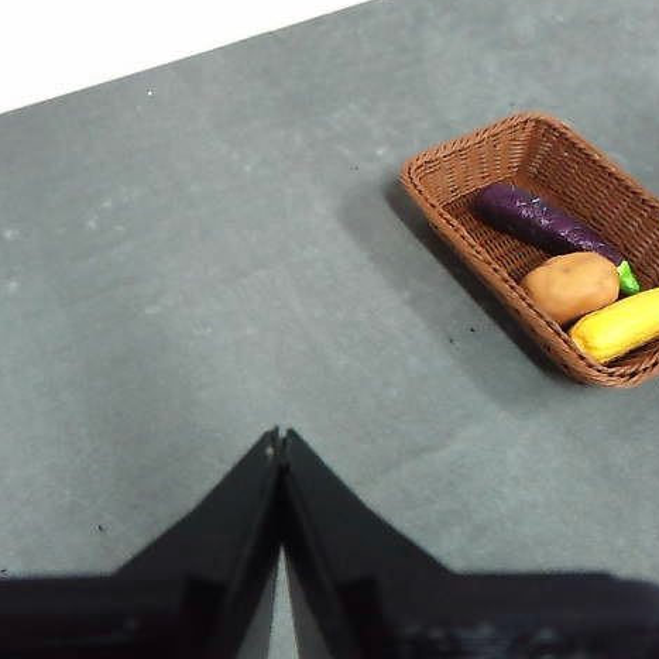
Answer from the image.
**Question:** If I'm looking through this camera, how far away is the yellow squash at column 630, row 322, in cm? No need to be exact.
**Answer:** ~52 cm

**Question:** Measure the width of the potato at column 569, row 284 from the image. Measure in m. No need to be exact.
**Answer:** ~0.08 m

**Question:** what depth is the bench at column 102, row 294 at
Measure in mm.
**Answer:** ~615 mm

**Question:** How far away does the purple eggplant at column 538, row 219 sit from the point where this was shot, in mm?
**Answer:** ~608 mm

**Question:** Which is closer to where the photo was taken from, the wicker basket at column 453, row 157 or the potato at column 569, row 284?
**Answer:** The potato

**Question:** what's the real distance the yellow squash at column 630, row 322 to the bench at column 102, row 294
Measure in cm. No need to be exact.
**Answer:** ~46 cm

